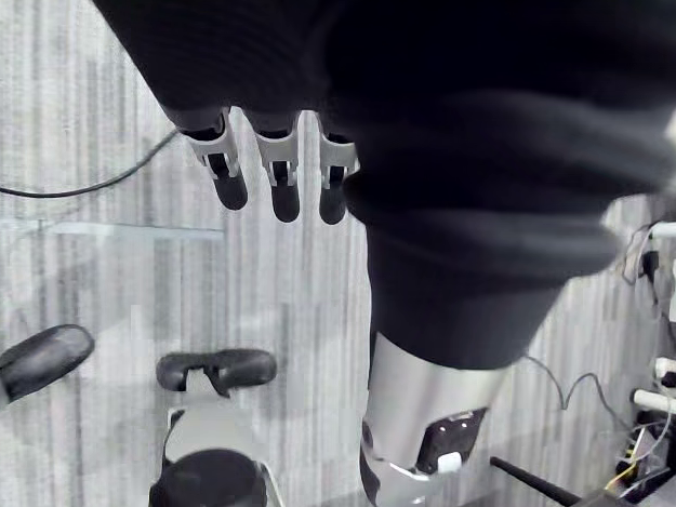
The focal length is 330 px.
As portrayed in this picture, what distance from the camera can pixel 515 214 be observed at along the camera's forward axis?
0.194ft

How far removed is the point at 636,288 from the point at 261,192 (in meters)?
1.597

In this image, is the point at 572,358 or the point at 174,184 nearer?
the point at 174,184

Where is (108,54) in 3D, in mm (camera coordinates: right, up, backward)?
(-366, 317, -532)

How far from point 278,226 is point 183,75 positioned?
60.2cm

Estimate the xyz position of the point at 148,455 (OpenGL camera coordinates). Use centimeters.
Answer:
(-33.4, -35.6, -57.1)

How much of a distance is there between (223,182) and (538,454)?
4.511ft

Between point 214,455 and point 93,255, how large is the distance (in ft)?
1.365

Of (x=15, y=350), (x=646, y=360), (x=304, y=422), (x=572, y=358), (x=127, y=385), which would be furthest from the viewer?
(x=646, y=360)

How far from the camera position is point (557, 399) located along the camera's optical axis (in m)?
1.105

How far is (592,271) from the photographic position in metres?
0.069

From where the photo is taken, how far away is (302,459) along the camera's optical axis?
71.1cm

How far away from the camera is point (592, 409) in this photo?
4.070ft

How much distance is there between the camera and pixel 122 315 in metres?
0.546

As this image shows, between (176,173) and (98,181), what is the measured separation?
113 millimetres

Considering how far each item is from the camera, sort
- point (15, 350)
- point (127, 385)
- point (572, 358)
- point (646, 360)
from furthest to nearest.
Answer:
point (646, 360)
point (572, 358)
point (127, 385)
point (15, 350)

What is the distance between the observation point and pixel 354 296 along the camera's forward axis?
0.759 meters

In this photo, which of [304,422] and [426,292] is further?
[304,422]

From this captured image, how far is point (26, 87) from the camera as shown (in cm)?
48.7

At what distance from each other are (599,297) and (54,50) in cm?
163.8

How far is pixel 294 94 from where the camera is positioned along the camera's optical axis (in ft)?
0.230

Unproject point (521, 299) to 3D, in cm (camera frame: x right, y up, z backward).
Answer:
(4.0, -1.0, -6.9)

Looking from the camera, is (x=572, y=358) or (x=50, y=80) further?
(x=572, y=358)
